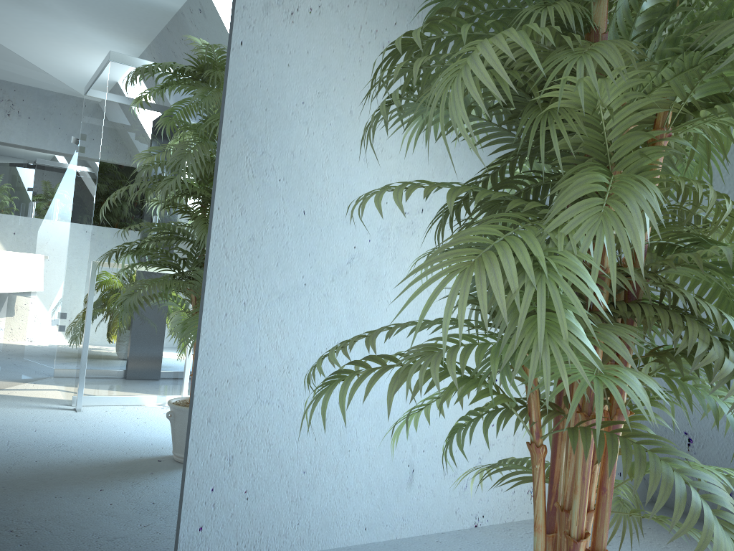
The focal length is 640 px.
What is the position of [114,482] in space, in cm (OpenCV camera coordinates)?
(-69, 57, 174)

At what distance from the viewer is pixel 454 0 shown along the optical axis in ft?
4.51

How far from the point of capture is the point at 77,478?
5.55 feet

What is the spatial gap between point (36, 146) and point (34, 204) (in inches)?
5.8

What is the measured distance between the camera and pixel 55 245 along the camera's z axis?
164 cm

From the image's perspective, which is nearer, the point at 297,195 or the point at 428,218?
the point at 297,195

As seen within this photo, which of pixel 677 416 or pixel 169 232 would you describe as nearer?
pixel 169 232

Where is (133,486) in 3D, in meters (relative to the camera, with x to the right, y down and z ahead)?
(-0.65, 0.59, 1.77)

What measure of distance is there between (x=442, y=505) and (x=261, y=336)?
3.19 ft

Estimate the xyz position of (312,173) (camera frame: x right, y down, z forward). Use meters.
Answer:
(-0.17, -0.32, 2.00)

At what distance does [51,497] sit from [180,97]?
44.5 inches

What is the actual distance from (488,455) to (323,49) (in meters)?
1.59

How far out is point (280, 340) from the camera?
6.45ft

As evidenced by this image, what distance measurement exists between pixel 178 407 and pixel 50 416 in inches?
13.0

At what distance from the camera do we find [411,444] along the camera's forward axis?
2.24m

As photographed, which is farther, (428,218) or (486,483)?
(486,483)

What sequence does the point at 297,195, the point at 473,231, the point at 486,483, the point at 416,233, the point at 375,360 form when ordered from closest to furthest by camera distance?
the point at 473,231, the point at 375,360, the point at 297,195, the point at 416,233, the point at 486,483

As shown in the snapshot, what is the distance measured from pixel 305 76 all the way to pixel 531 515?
1903 millimetres

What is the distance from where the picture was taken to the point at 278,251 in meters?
1.95

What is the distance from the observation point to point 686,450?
2629 millimetres

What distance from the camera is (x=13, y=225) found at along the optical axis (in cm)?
159

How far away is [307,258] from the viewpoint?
2.01 metres

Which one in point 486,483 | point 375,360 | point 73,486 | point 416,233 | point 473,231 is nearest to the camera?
point 473,231
